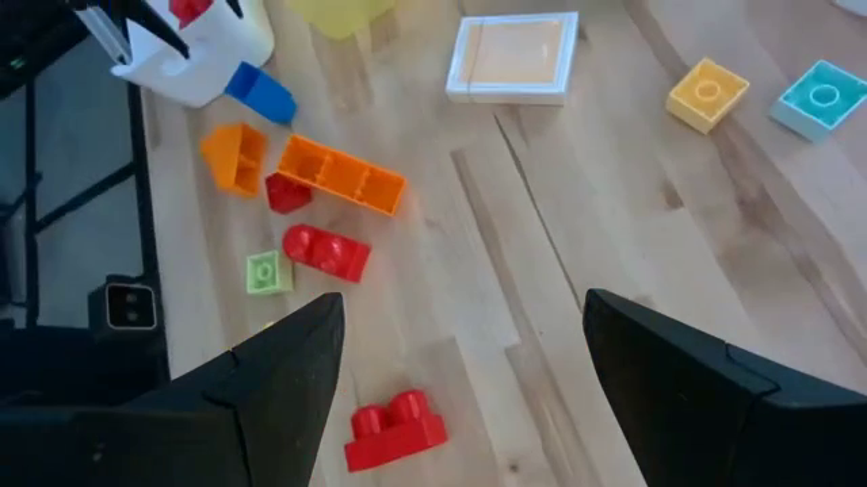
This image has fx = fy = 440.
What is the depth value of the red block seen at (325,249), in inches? Roughly 13.1 inches
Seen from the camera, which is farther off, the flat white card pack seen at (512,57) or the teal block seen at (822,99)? The flat white card pack
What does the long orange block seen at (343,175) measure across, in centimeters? Roughly 3.3 centimeters
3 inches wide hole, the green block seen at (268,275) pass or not Yes
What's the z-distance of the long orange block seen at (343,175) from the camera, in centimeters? Roughly 34.8 centimeters
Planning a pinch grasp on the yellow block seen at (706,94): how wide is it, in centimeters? Roughly 3.3 centimeters
